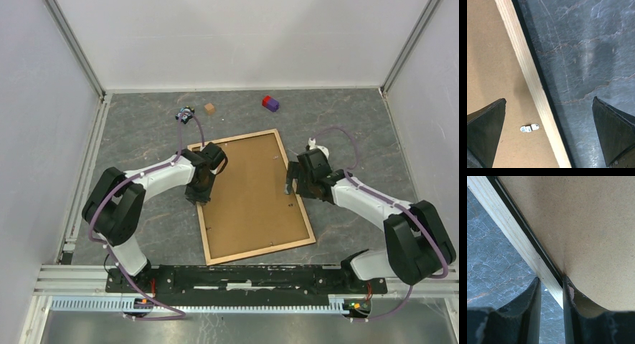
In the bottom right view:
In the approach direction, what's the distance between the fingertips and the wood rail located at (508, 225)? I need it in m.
~0.024 m
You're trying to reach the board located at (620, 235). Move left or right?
Right
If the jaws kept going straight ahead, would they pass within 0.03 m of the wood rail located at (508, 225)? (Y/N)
N
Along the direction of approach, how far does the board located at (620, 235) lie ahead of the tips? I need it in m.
~0.014 m
